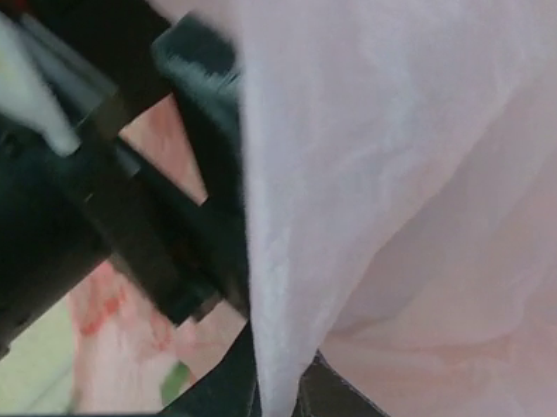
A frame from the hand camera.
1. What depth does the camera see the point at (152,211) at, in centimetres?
about 14.7 cm
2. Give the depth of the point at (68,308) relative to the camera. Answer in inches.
about 14.9 in
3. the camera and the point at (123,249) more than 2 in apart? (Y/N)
Y
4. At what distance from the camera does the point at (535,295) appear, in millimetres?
about 273 mm
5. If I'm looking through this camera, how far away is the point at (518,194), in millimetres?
about 272 mm
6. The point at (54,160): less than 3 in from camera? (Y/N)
N
